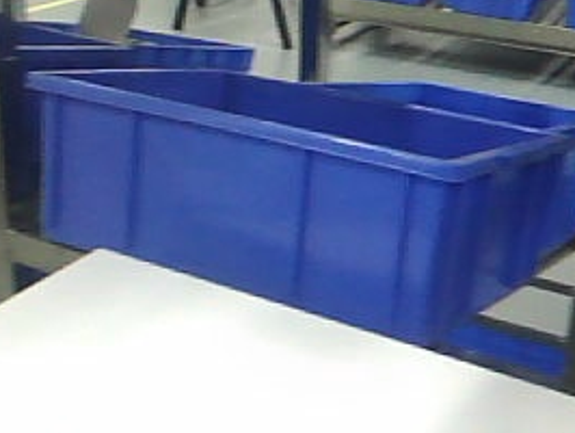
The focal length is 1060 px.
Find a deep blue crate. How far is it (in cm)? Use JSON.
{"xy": [377, 213], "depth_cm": 90.2}
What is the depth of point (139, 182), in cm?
102.0
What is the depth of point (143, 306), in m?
0.87
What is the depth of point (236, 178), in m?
0.96
